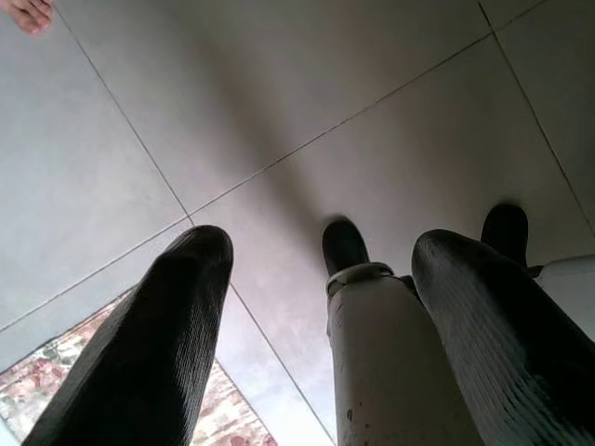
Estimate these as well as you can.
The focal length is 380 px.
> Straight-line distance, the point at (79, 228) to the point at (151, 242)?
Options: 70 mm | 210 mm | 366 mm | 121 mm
121 mm
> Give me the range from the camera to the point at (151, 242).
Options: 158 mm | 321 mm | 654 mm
654 mm
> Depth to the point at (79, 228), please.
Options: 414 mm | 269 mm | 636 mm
636 mm
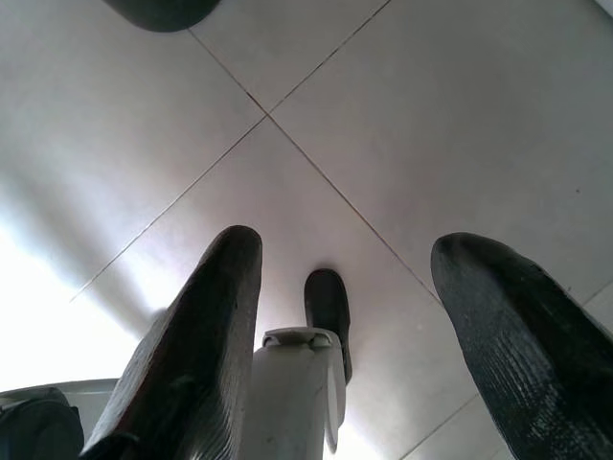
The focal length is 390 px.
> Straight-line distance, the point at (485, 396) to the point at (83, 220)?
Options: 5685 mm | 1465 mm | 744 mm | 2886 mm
744 mm
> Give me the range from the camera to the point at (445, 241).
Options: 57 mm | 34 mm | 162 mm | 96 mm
96 mm
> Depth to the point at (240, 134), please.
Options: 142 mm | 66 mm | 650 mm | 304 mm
650 mm
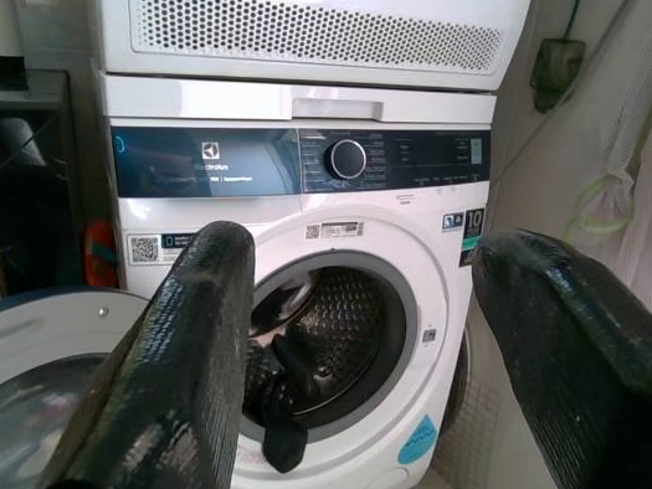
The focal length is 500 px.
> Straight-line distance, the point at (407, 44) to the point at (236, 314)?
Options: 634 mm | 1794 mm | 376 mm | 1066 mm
634 mm
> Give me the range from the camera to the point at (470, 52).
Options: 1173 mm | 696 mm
696 mm
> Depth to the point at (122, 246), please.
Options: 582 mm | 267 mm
582 mm
